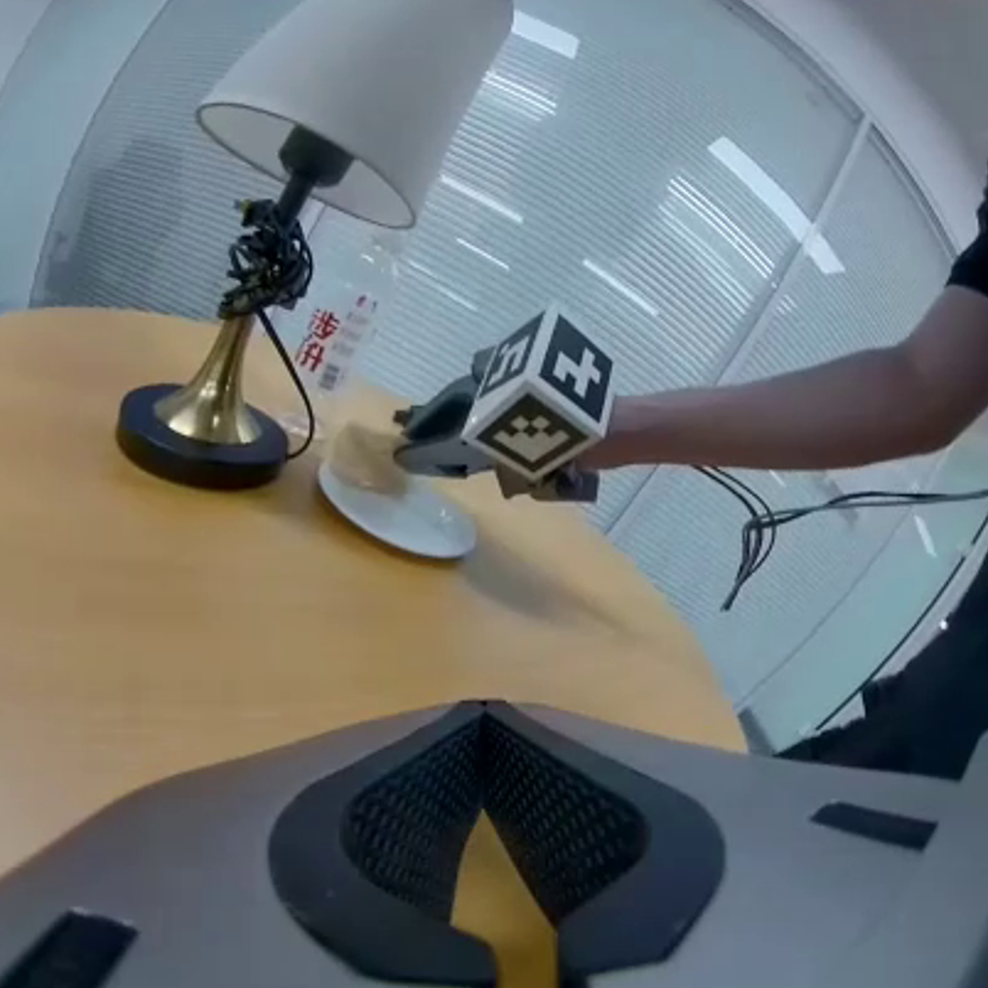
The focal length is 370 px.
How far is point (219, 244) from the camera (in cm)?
75.2
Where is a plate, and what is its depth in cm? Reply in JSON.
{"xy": [406, 522], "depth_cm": 32.2}
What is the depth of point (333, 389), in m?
0.35
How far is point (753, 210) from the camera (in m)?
0.68
